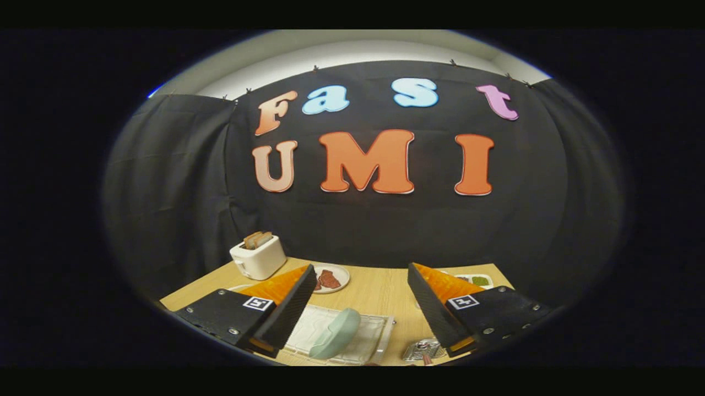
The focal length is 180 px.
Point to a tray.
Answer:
(476, 280)

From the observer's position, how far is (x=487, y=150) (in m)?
0.56

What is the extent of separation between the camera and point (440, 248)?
0.69 meters

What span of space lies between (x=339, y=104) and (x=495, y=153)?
2.350 ft

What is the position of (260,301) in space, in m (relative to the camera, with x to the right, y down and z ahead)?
(-0.053, 0.061, 0.075)

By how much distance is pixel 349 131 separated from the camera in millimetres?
693

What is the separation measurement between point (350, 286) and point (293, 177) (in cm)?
60.2

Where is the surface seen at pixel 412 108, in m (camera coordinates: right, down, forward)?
(0.224, -0.449, 0.602)

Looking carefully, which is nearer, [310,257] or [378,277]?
[378,277]

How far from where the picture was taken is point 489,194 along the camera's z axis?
589 mm

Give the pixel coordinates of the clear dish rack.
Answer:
(380, 335)

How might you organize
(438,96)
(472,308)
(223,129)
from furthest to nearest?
1. (223,129)
2. (438,96)
3. (472,308)

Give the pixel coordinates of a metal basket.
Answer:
(421, 351)

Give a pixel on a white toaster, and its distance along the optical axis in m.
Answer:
(257, 258), 0.536 m

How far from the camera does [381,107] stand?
63.5 centimetres

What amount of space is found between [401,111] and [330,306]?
0.85m

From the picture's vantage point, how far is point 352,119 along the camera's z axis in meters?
0.68

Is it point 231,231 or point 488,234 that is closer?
point 488,234

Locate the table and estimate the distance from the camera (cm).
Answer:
(375, 291), 56.3 cm

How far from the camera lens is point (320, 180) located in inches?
30.50

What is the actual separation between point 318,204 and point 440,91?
0.80 metres

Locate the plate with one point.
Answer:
(334, 333)

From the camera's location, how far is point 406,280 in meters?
0.61
